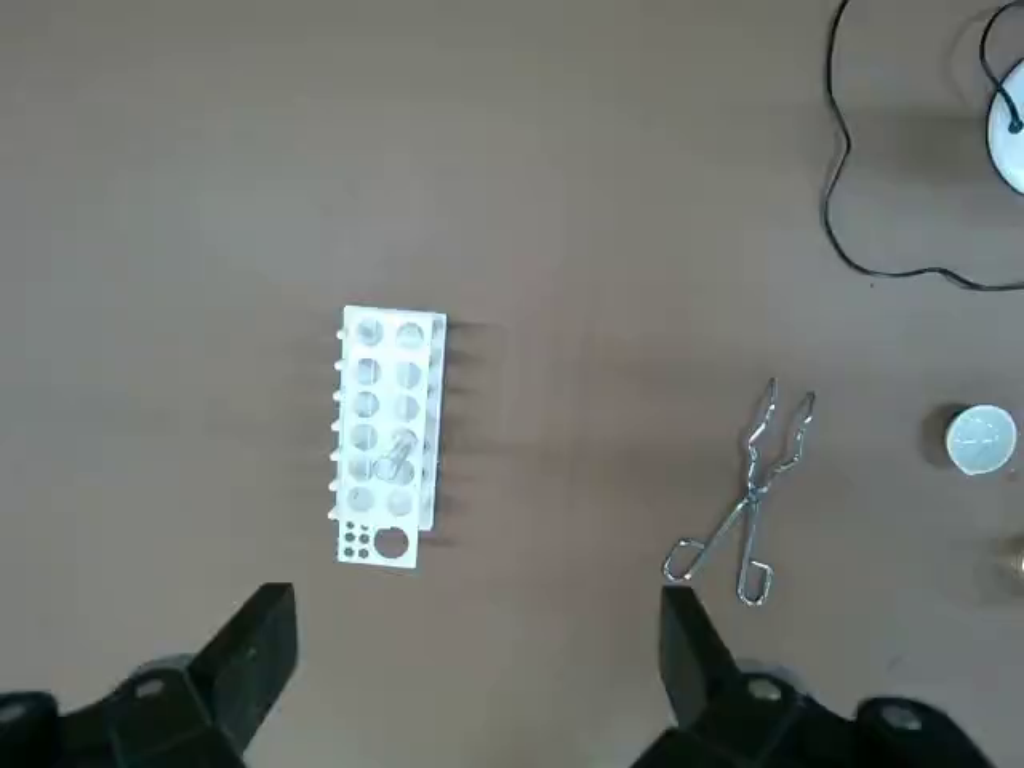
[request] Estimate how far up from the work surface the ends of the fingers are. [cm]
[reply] About 46.2 cm
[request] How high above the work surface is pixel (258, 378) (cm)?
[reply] About 0.0 cm
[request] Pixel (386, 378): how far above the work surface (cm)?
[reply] About 9.5 cm
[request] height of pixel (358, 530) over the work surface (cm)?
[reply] About 9.1 cm
